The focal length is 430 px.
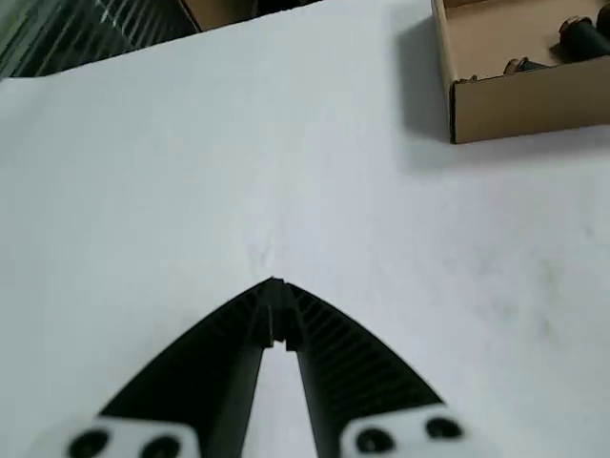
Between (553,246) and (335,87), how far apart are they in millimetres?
207

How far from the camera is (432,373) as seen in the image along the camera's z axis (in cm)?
21.0

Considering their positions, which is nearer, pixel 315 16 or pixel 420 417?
pixel 420 417

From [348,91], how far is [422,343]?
213 millimetres

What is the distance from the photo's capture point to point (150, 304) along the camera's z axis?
0.911 ft

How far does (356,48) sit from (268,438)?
0.31m

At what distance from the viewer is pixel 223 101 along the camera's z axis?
38.9 cm

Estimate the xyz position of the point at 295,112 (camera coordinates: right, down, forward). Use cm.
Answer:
(-0.7, -9.5, 34.9)

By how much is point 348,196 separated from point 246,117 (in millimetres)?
133

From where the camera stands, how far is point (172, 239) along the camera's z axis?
0.30m

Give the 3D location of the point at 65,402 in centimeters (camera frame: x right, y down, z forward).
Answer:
(-14.2, 10.3, 25.6)

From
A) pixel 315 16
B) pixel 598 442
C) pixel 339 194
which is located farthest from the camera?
pixel 315 16

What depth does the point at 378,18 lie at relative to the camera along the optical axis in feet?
1.28

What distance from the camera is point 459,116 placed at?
26.1 cm

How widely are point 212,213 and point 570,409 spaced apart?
0.772 ft

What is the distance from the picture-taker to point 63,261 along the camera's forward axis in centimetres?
32.3

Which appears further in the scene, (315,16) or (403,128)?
(315,16)

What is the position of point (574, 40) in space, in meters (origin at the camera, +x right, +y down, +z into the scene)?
(0.183, -0.128, 0.293)

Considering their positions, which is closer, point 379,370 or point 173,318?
point 379,370

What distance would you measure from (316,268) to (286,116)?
14.7 centimetres

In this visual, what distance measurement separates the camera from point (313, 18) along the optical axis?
0.42 metres

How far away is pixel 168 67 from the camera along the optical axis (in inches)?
17.75

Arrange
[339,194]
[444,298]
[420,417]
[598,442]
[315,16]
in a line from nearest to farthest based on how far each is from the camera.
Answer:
[420,417] < [598,442] < [444,298] < [339,194] < [315,16]
